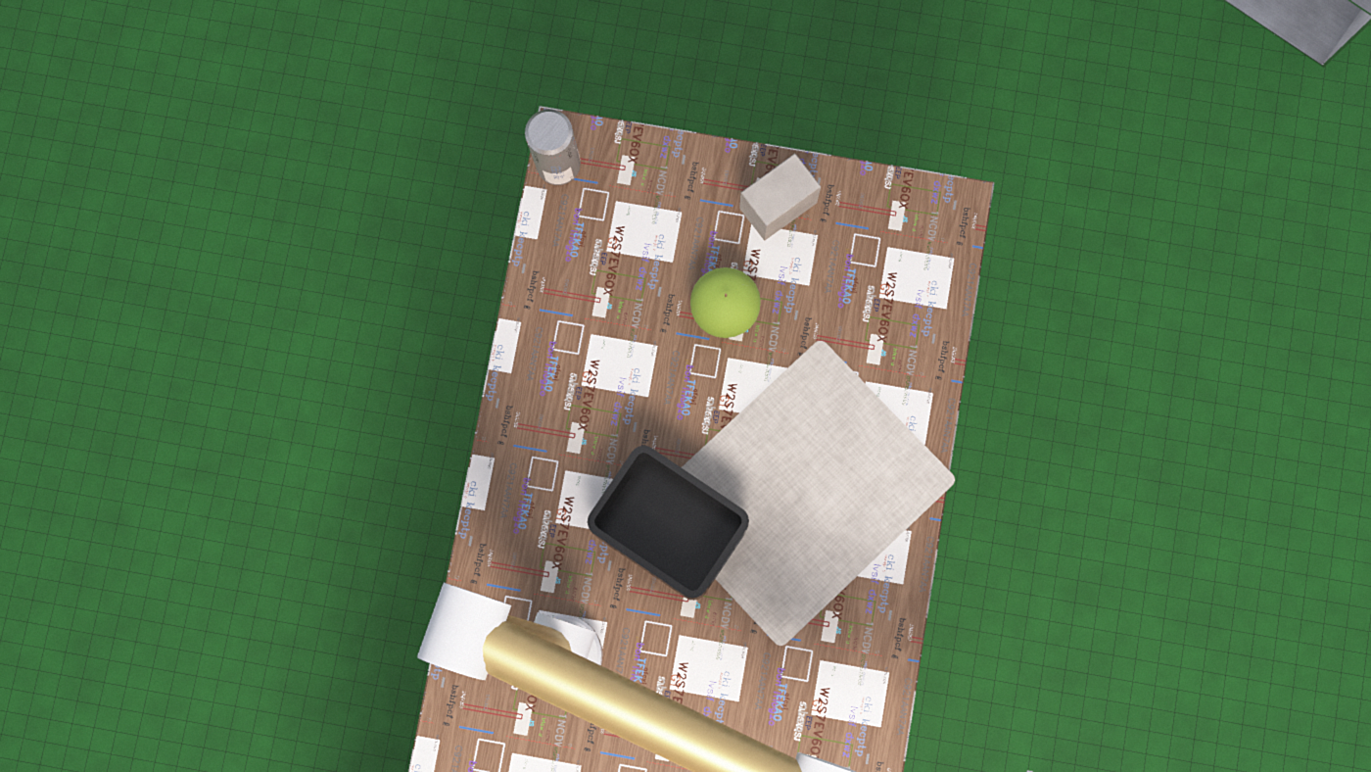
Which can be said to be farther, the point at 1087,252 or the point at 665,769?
the point at 1087,252

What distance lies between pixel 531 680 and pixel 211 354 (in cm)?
137.1

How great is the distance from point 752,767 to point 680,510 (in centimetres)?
45.6

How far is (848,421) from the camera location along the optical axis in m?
2.009

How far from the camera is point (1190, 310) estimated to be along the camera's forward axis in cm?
276.0

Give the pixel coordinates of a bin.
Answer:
[668,522]

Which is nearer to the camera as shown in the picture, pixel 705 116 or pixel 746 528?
pixel 746 528

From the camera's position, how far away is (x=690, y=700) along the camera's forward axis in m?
1.965

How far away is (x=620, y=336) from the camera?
203.0 cm

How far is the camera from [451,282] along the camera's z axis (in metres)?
2.781

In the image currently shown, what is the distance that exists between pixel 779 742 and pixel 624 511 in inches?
12.36

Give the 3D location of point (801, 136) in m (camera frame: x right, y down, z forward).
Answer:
(0.188, -0.405, 2.811)

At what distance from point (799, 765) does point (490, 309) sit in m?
1.327

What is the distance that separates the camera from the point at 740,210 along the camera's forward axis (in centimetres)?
205.0

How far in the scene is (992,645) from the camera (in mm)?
2683

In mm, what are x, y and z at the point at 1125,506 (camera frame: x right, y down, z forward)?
(690, 189, 2713)

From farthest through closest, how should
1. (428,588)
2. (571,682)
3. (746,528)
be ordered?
(428,588) → (746,528) → (571,682)

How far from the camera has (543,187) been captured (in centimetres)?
205.9
